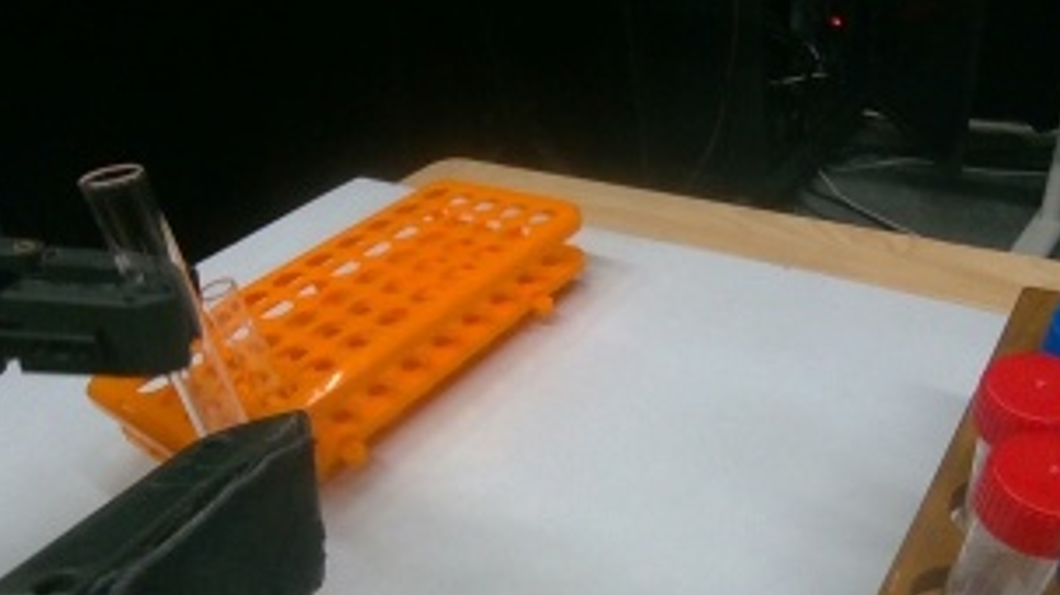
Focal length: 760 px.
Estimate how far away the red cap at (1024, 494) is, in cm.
14.1
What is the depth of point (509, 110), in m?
1.67
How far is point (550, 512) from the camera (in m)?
0.32
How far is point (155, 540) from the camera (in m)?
0.06
